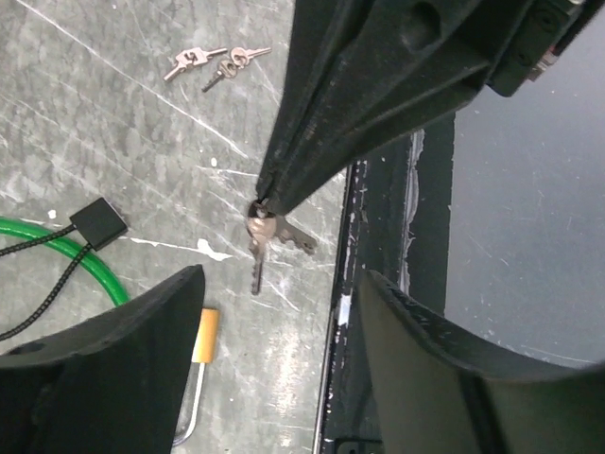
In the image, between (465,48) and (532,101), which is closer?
(465,48)

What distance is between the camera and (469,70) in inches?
4.49

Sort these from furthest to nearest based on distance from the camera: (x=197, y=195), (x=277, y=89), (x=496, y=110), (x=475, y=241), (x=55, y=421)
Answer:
(x=496, y=110) > (x=475, y=241) > (x=277, y=89) > (x=197, y=195) > (x=55, y=421)

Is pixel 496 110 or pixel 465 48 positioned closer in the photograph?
pixel 465 48

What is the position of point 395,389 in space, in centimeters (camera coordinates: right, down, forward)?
(2.2, 3.8, 9.6)

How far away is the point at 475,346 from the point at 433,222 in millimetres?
381

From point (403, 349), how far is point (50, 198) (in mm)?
342

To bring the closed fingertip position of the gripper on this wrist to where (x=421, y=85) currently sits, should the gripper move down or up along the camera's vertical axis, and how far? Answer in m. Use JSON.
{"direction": "up", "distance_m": 0.058}

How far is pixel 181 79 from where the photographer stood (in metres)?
0.387

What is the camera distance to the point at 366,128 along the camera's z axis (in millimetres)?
126

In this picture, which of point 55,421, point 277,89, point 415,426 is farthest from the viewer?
point 277,89

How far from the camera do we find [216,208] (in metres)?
0.377

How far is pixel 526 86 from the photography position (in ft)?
1.724

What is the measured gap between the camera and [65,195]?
339mm

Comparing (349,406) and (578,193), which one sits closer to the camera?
(349,406)

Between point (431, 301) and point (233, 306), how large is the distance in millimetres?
206

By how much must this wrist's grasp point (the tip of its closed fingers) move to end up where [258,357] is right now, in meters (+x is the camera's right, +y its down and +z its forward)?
(-0.032, 0.099, 0.219)

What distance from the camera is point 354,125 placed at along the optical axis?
0.113 meters

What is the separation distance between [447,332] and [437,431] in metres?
0.025

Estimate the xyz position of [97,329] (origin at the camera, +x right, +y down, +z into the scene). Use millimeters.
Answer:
(-44, 22, 87)

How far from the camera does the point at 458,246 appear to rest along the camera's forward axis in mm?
450

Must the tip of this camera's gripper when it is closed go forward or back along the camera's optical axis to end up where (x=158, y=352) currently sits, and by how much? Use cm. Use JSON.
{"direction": "back", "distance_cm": 4.8}

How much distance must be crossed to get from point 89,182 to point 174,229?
81 millimetres

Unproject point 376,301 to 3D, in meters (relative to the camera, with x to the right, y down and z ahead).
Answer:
(0.022, 0.022, 0.119)

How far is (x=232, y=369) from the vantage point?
35.9 cm

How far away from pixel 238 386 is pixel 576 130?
53.3 centimetres

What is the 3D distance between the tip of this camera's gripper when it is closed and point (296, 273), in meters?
0.244
